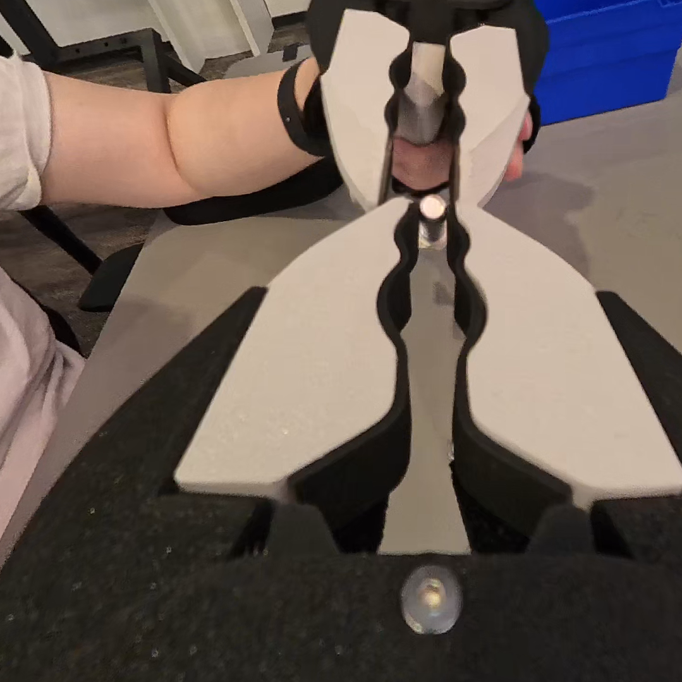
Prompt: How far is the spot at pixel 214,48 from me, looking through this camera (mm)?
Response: That's 2594mm.

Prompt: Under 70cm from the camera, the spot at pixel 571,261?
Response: yes

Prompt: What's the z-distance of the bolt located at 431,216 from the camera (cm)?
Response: Around 12.8cm.

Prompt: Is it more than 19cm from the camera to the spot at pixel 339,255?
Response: no

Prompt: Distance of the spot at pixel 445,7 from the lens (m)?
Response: 0.179m, roughly.

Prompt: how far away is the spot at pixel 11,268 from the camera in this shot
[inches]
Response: It's roughly 78.4in from the lens.

